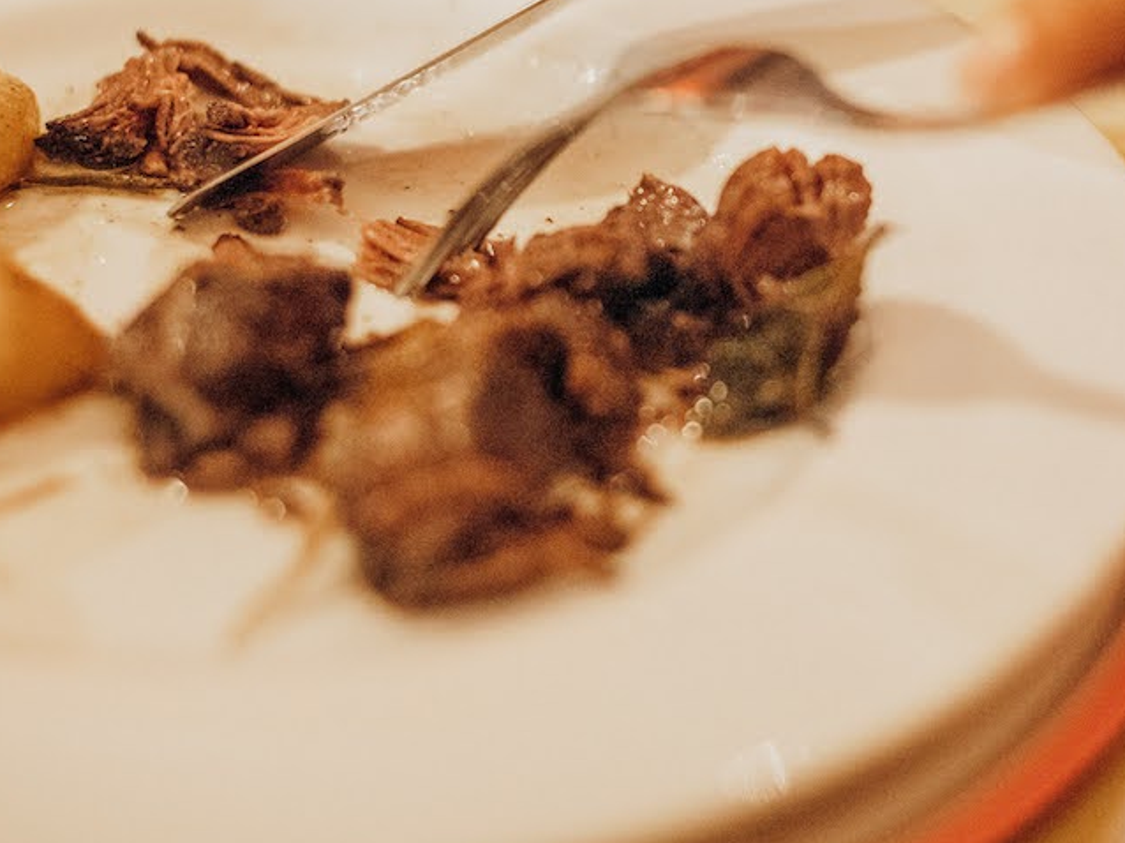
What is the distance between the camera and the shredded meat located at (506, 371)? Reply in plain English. Somewhere near 415 millimetres.
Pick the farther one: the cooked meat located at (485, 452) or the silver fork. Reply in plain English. The silver fork sits farther back.
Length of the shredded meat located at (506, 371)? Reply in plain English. That's around 105 millimetres.
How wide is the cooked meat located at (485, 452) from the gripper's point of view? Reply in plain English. Roughly 45 millimetres.
